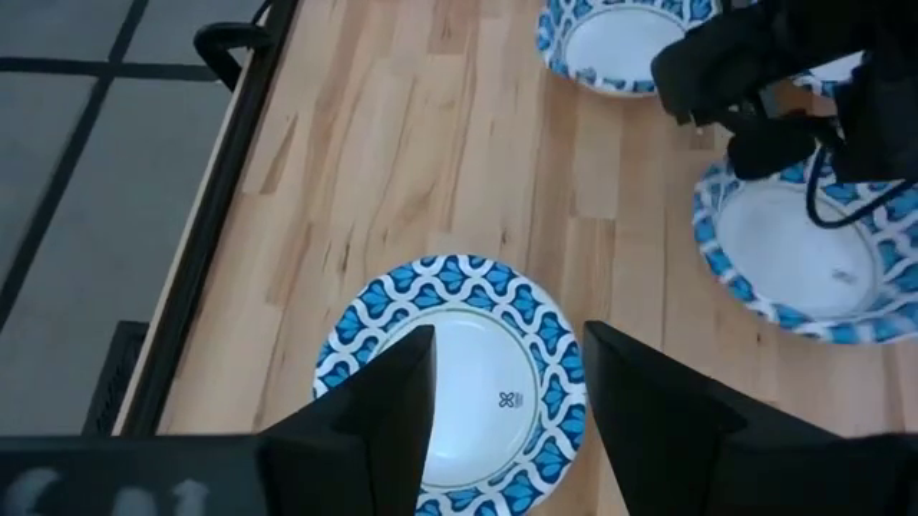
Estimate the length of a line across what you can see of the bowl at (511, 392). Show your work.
Physical size ≈ 19.1 cm
Edge pixels: (374, 279), (554, 486)
Apparent size = √((554 − 374)² + (486 − 279)²) = 274 px
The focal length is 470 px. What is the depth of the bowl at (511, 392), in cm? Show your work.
Depth = focal length × physical size ÷ apparent size = 470 × 19.1 ÷ 274 = 32.8 cm
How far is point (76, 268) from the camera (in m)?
1.497
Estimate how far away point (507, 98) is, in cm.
49.1
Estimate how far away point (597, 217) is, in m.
0.435
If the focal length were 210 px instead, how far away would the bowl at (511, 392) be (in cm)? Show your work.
Depth = focal length × physical size ÷ apparent size = 210 × 19.1 ÷ 274 = 14.6 cm
